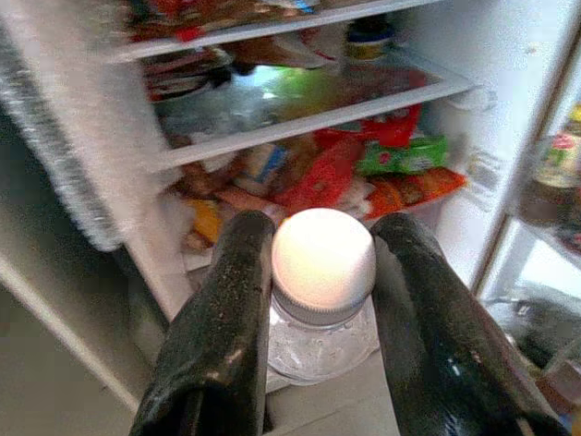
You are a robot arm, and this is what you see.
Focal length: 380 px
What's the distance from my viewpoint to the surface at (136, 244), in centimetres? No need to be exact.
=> 32
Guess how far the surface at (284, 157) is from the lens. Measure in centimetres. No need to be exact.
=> 50
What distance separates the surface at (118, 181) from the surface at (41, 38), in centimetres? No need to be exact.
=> 10
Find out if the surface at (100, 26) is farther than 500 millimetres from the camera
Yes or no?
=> No
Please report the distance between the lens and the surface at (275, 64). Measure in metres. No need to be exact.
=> 0.46
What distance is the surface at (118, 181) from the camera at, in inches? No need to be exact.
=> 11
